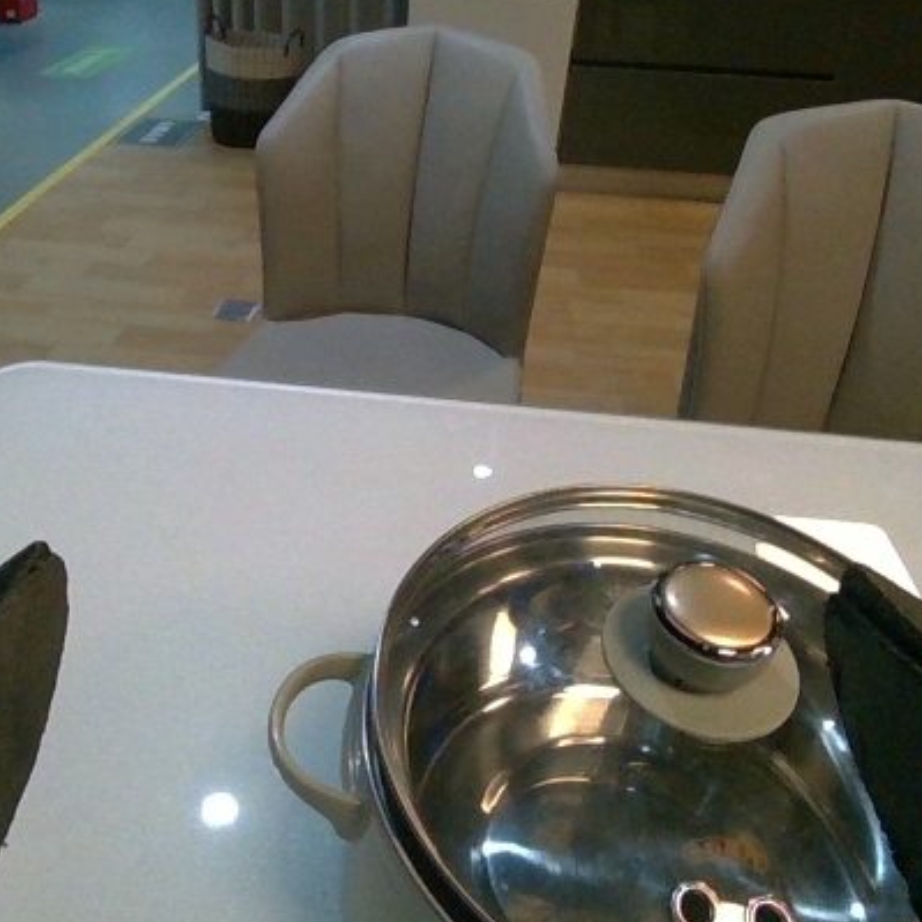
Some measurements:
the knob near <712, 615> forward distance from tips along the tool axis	164 mm
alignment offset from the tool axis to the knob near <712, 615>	Right by 116 mm; down by 162 mm
